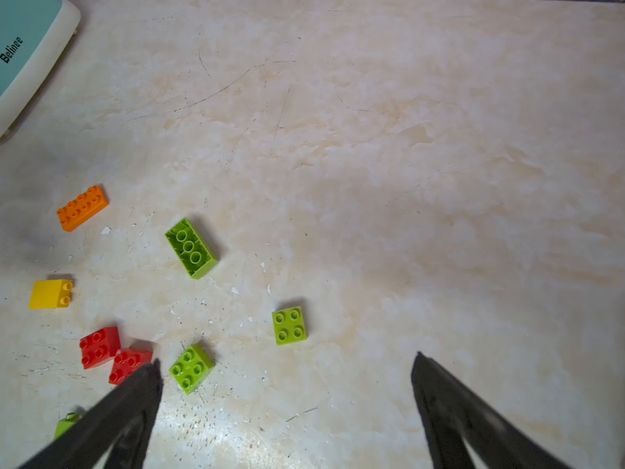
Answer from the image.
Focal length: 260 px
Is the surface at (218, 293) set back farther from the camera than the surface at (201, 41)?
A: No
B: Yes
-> A: No
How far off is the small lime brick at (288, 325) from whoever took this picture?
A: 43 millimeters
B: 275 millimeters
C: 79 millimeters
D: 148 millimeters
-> B: 275 millimeters
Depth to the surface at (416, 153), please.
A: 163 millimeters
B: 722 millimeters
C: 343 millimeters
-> C: 343 millimeters
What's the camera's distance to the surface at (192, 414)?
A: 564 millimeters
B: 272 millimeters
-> B: 272 millimeters
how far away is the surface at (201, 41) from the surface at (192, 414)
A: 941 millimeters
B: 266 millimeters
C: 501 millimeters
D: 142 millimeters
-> C: 501 millimeters
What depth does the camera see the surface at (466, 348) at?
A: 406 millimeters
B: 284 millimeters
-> B: 284 millimeters
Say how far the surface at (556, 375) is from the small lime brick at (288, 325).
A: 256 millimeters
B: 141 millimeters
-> A: 256 millimeters
